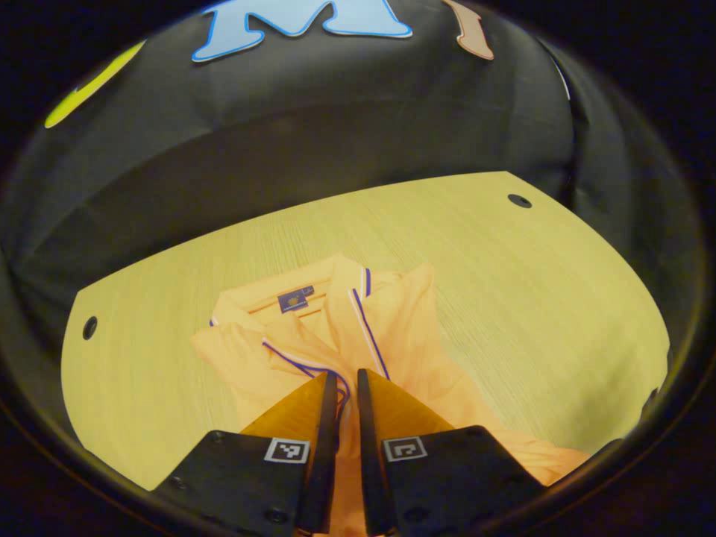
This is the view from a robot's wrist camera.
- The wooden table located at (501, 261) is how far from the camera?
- roughly 27.9 centimetres
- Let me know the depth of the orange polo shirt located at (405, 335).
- roughly 19.9 centimetres
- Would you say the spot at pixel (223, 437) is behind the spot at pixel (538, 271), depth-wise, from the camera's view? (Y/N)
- N
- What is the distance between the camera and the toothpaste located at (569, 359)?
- not in frame
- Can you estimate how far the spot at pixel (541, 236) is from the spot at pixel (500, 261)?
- roughly 13.4 centimetres
